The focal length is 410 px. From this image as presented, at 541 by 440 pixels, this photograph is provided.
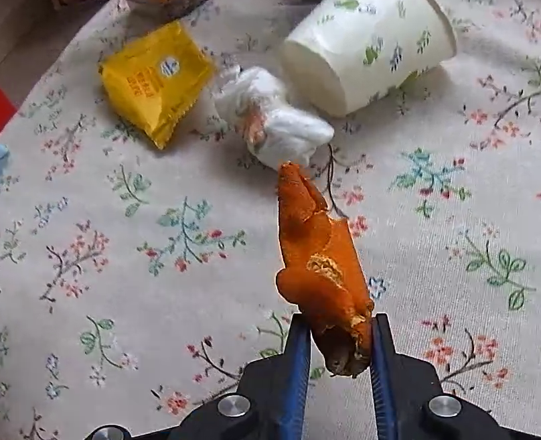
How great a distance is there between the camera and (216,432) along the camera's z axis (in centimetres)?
7.0

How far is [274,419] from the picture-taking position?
0.075 m

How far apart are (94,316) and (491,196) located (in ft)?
0.700

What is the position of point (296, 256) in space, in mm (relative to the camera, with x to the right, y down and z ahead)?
(8, 11, 120)

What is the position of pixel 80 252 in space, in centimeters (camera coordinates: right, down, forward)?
(-11.3, 1.8, 22.5)

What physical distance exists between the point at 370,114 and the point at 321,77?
0.150ft

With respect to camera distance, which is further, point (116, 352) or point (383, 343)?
point (116, 352)

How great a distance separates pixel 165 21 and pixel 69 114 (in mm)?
119

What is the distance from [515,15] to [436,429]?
31.0cm

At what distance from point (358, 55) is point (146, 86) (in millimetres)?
156

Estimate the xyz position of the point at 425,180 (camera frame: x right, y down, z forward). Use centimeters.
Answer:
(7.8, -2.0, 19.8)

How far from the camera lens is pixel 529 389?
0.135 m

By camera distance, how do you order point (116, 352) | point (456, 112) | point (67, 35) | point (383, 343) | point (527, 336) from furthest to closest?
point (67, 35) > point (456, 112) > point (116, 352) > point (527, 336) > point (383, 343)

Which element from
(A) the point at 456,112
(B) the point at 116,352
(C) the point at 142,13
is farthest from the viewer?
(C) the point at 142,13

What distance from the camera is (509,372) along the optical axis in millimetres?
141

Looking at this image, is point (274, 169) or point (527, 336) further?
point (274, 169)

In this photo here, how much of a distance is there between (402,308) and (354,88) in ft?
0.361

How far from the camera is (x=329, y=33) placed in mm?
192

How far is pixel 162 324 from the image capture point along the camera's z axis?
0.627 feet

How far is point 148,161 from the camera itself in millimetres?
247

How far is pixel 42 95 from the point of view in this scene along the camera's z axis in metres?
0.332

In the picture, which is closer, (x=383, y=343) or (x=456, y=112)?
(x=383, y=343)

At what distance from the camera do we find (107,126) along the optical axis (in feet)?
0.912
